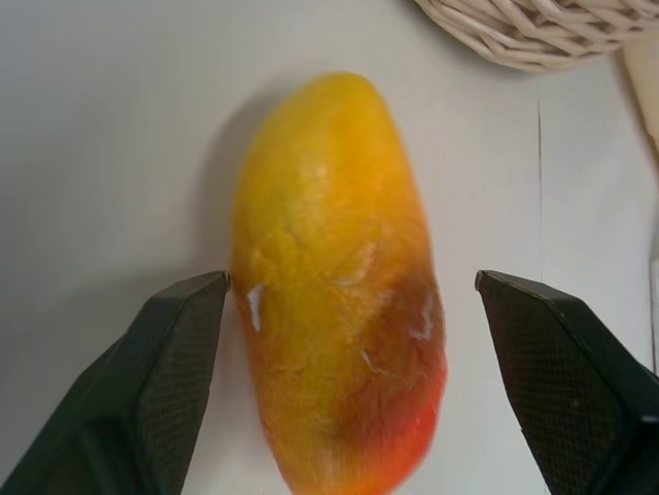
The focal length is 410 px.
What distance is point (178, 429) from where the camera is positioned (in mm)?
68

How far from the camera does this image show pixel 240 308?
3.82 inches

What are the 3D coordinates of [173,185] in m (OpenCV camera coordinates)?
(-0.043, -0.018, 0.117)

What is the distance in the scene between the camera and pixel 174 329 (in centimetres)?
6.7

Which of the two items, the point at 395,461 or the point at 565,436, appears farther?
the point at 395,461

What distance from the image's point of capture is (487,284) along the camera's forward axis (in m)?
0.094

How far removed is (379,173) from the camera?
99 millimetres

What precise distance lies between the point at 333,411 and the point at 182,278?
0.055 m

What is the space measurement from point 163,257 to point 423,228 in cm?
7.1

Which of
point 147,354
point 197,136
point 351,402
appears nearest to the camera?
point 147,354

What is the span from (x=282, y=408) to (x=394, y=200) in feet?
0.182

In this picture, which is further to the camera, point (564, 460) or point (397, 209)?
point (397, 209)

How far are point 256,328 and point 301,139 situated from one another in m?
0.044

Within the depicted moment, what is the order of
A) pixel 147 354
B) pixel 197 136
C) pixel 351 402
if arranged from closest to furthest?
pixel 147 354 → pixel 351 402 → pixel 197 136

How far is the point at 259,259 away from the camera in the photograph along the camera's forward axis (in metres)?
0.093

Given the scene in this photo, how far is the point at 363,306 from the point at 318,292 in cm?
1.1

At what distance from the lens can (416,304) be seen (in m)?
0.100

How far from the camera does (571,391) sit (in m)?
0.066

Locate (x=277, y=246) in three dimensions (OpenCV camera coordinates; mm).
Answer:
(-10, 0, 91)

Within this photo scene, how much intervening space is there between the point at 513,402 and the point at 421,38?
0.167 m

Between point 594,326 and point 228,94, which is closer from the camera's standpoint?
point 594,326

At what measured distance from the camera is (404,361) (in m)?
0.096

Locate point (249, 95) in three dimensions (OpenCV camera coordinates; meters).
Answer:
(-0.024, -0.050, 0.135)
